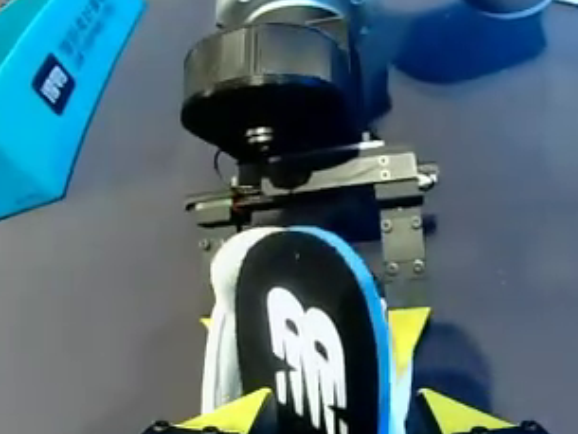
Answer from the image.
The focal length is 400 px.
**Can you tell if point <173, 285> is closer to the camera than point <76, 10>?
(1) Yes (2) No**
1

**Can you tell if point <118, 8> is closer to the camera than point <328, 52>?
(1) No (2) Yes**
1

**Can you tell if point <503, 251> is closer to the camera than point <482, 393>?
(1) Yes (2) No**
2

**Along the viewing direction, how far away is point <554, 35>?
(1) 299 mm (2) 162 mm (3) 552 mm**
1

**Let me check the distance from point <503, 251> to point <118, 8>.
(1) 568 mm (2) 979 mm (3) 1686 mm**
1

